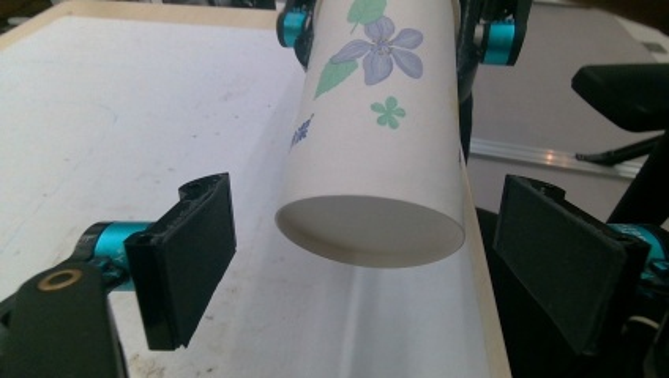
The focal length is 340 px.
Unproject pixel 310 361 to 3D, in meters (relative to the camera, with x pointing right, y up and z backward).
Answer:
(-0.013, -0.090, -0.177)

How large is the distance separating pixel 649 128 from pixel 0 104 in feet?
1.881

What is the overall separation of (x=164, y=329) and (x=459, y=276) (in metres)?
0.182

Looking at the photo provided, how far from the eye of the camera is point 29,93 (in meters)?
0.336

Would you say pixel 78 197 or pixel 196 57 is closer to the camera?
pixel 78 197

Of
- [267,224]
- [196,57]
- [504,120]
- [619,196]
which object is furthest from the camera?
[504,120]

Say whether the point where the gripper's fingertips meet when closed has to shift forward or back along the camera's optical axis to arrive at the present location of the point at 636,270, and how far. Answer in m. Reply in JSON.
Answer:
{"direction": "back", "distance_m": 0.056}

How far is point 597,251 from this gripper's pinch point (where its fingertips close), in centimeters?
6.4

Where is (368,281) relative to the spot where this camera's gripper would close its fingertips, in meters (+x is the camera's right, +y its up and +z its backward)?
(0.011, -0.049, -0.095)

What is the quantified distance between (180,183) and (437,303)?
0.200 meters

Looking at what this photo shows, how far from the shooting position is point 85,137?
0.293m

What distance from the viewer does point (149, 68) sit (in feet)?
1.230

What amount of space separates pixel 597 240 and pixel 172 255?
8.3 cm

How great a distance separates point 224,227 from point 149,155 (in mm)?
222

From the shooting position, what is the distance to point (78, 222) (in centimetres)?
23.3

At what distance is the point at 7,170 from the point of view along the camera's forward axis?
26.4cm

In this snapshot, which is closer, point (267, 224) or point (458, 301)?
point (458, 301)

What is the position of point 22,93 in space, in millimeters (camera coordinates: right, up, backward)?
(-308, 94, -336)

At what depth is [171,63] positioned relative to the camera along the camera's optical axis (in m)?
0.383

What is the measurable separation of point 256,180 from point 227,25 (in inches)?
12.02

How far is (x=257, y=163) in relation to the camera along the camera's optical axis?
277 mm

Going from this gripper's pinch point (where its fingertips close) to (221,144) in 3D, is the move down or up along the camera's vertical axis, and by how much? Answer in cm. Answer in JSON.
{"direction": "up", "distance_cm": 4.5}

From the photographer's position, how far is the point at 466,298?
0.203 m

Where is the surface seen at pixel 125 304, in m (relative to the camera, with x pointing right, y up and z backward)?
(-0.120, -0.067, -0.195)

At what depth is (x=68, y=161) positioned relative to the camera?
0.895 feet

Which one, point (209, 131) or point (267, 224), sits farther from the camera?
point (209, 131)

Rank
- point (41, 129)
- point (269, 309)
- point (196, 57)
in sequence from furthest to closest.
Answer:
point (196, 57)
point (41, 129)
point (269, 309)
